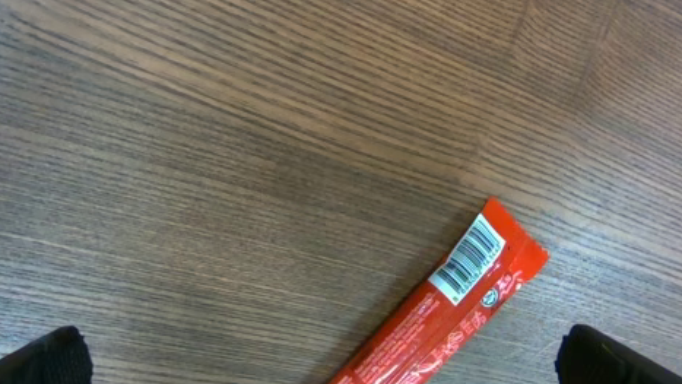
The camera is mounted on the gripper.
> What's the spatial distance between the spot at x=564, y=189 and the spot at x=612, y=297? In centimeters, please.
approx. 5.8 centimeters
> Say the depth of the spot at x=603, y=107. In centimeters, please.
approx. 19.6 centimeters
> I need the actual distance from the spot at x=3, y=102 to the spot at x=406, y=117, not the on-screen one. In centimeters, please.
approx. 12.8 centimeters
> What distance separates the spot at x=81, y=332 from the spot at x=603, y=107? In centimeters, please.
approx. 21.3 centimeters
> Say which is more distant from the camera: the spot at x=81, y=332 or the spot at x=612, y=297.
the spot at x=612, y=297
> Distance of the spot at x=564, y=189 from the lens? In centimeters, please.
approx. 19.7 centimeters
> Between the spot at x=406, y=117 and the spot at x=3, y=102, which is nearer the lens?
the spot at x=3, y=102
